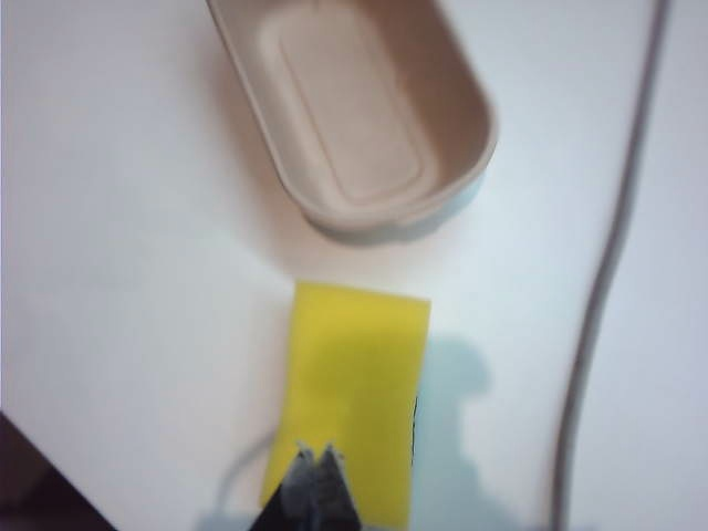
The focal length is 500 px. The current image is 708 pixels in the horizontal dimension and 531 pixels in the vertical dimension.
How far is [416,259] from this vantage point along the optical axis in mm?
288

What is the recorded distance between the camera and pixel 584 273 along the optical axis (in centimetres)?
28.2

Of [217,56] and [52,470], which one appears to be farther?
[217,56]

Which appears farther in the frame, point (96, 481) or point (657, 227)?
point (657, 227)

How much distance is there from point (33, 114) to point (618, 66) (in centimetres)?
36.9

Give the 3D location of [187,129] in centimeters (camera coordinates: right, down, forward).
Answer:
(-10.8, -8.3, 31.4)

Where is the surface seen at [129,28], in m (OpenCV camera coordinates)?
(-0.152, -0.156, 0.334)

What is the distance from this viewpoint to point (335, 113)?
0.31 metres

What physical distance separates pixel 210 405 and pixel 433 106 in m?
0.20

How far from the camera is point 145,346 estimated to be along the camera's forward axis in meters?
0.28

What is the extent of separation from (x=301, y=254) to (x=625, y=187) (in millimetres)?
192

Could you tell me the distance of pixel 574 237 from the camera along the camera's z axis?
0.29 metres

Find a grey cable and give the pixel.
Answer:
(608,277)

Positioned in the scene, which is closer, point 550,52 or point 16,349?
point 16,349

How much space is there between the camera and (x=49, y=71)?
0.33 metres

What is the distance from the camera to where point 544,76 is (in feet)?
1.03

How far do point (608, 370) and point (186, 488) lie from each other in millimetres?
229

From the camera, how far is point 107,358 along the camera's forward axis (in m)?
0.28
